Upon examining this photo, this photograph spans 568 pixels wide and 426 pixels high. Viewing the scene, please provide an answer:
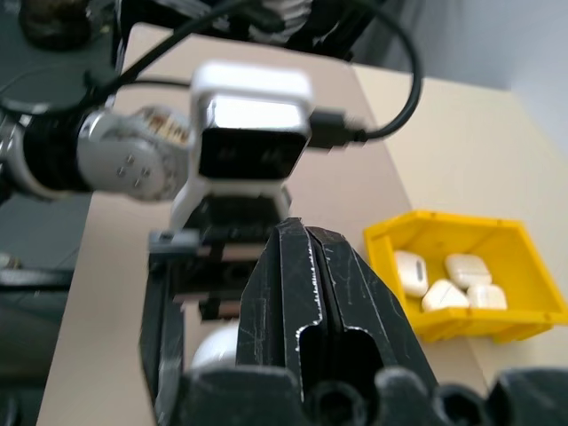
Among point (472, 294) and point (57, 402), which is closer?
point (57, 402)

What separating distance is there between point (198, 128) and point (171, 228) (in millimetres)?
73

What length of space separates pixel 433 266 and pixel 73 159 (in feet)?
1.251

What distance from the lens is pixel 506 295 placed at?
0.391m

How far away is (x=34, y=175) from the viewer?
23.8 cm

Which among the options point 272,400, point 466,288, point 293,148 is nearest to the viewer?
point 272,400

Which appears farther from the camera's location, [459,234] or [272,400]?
[459,234]

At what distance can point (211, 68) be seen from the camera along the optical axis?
13.2 cm

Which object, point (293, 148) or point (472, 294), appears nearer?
point (293, 148)

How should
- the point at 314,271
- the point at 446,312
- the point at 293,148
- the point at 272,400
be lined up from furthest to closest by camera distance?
the point at 446,312 > the point at 293,148 > the point at 314,271 > the point at 272,400

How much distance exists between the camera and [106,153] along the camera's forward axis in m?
0.222

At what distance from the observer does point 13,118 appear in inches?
9.03

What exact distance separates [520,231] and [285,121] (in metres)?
0.373

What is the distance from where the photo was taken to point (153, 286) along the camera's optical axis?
15.2 cm

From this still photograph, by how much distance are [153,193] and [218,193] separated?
4.05 inches

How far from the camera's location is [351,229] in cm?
41.7

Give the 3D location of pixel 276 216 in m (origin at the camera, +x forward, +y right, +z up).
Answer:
(0.160, -0.001, -0.002)

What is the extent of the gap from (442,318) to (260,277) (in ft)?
0.974

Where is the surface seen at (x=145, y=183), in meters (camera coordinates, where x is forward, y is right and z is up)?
(0.233, -0.089, 0.020)

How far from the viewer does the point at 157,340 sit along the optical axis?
139 mm

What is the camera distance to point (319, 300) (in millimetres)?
62

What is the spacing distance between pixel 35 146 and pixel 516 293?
1.535ft

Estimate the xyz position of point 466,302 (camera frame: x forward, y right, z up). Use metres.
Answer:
(0.369, 0.198, -0.094)
